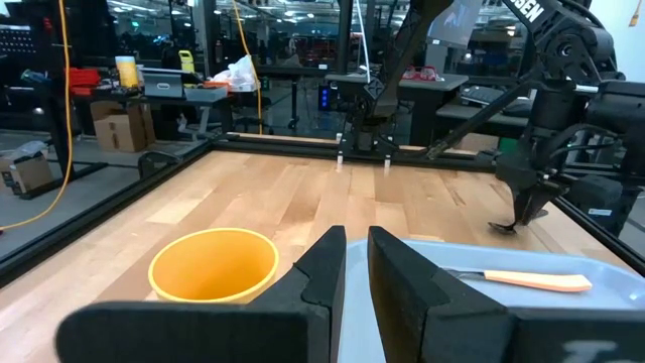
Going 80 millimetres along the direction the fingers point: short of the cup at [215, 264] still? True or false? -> true
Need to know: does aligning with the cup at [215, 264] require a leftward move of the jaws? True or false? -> true
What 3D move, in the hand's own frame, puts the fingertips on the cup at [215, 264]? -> left by 94 millimetres / down by 86 millimetres / forward by 114 millimetres
